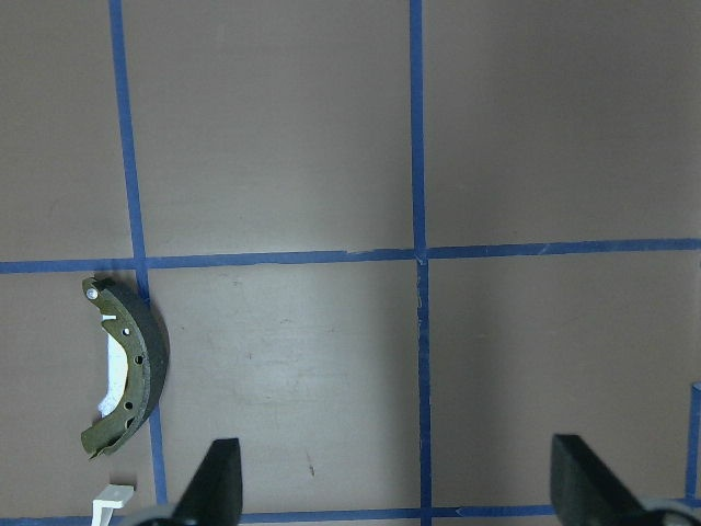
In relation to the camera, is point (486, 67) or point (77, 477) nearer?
point (486, 67)

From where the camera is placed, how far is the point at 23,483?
0.47m

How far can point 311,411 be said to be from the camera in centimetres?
45.3

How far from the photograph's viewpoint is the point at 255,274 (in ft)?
1.43

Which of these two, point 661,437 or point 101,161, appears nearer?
point 101,161

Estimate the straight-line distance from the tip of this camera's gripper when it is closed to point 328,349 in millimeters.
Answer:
287

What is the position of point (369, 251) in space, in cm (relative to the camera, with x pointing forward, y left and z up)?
(43.2, -1.4, 1.2)

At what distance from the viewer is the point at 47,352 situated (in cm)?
44.8

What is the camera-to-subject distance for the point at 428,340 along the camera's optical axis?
17.41 inches

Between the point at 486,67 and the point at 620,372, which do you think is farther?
the point at 620,372

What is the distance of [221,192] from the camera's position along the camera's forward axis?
16.79 inches

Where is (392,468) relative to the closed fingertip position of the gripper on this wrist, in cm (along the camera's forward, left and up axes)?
(29.9, -2.3, -12.7)

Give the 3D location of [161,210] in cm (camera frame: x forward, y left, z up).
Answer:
(42.9, 16.2, 4.6)

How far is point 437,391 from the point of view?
17.68 inches

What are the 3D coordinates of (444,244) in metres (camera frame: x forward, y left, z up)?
(0.431, -0.077, 0.017)

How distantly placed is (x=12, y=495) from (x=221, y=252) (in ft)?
1.00

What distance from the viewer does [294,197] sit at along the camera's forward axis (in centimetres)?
42.6

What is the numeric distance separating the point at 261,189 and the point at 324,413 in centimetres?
20.5

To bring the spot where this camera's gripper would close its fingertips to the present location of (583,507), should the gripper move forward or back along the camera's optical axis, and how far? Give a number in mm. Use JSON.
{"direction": "back", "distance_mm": 35}

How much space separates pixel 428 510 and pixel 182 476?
8.95 inches

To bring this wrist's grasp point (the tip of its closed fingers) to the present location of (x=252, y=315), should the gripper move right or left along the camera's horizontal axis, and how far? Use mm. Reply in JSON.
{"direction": "left", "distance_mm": 100}

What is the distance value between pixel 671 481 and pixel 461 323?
244 millimetres

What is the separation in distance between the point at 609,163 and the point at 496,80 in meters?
0.12

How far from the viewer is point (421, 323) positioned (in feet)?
1.45

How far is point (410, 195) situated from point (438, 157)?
0.04m
